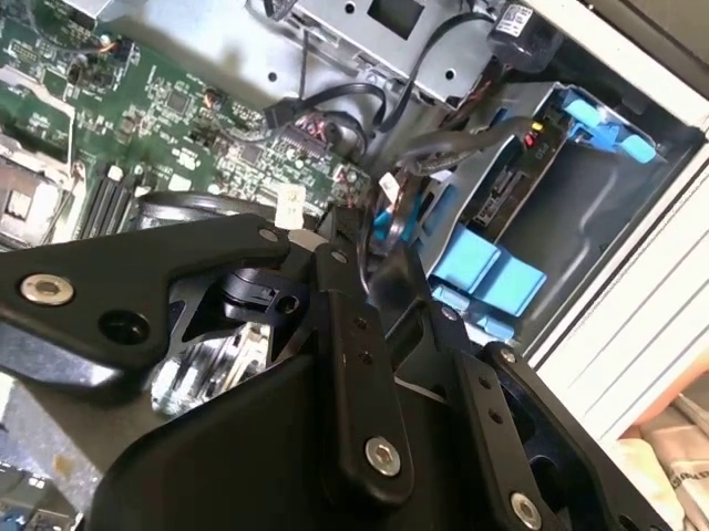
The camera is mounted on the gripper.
Input: How far from the camera would you say the spot at pixel x=177, y=301 is?
Output: Approx. 0.088 metres
Input: How far from the camera would you say the grey bay wall @ x=620, y=209 is?
Output: Approx. 0.213 metres
Input: How far from the camera would you say the spot at pixel x=140, y=341 is?
Output: Approx. 0.067 metres
Input: How far from the camera would you say the spot at pixel x=476, y=264 is?
Output: Approx. 0.210 metres
Input: How far from the camera would you say the spot at pixel x=157, y=293 is?
Output: Approx. 0.074 metres
Input: How far from the camera would you say the spot at pixel x=591, y=42 is?
Output: Approx. 0.162 metres
Input: How long would a straight line from the spot at pixel x=157, y=293 to the grey bay wall @ x=620, y=209 be?
Output: Approx. 0.218 metres
Input: How far off is the spot at pixel x=240, y=427 from whoever took this picture?
Output: Approx. 0.066 metres
